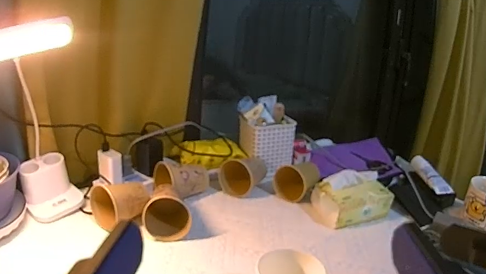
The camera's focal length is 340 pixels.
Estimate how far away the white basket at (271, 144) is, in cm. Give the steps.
Real size: about 11.4 cm
Edge pixels: (240, 146), (293, 146)
Apparent size = 293 - 240 = 53 px
Distance from the camera = focal length * real size / apparent size = 340 * 11.4 / 53 = 73.1 cm
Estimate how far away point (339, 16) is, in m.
1.13
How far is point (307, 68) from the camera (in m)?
1.09
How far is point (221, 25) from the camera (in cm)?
82.4
